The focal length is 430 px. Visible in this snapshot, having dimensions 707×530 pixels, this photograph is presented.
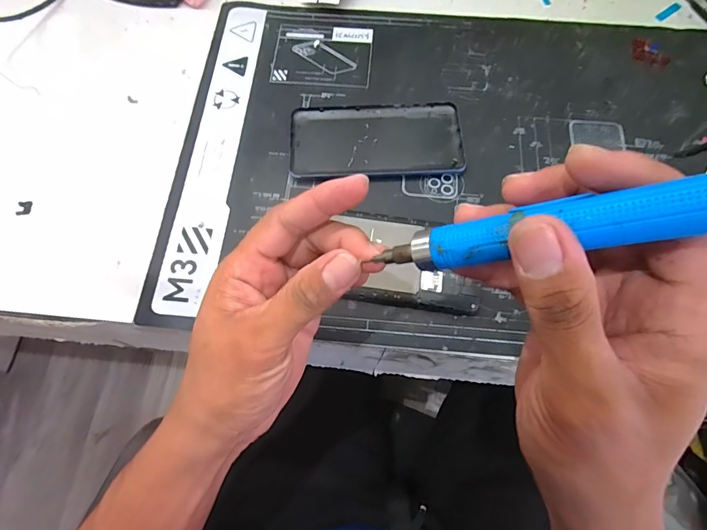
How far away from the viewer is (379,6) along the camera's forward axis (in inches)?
17.33

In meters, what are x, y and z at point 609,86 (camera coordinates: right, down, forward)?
(0.238, -0.166, 0.403)

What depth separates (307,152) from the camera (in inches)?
14.80

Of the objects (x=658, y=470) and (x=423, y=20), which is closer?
(x=658, y=470)

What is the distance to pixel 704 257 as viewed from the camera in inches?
5.69

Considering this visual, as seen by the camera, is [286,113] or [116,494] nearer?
[116,494]

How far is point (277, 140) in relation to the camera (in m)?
0.38

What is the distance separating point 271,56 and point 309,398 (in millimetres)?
359

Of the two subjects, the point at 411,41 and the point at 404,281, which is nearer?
the point at 404,281

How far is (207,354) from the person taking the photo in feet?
0.70

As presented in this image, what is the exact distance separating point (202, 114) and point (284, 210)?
9.00 inches

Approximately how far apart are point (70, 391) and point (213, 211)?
97.8cm

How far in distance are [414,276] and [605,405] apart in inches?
7.47

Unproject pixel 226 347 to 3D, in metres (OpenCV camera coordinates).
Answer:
(-0.062, 0.040, 0.210)

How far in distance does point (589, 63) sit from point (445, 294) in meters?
0.28

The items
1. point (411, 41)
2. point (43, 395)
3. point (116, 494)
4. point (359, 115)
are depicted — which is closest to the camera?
point (116, 494)

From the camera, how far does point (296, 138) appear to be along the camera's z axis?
0.38 m

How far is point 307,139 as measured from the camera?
1.247 ft

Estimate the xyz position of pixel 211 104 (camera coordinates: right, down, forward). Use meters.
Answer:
(-0.131, -0.147, 0.398)

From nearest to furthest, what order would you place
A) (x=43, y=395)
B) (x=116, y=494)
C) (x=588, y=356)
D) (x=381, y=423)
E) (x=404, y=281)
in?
(x=588, y=356) → (x=116, y=494) → (x=404, y=281) → (x=381, y=423) → (x=43, y=395)

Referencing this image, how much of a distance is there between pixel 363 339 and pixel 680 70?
393mm

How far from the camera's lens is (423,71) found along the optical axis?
41.2 centimetres

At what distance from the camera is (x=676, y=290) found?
0.15 metres
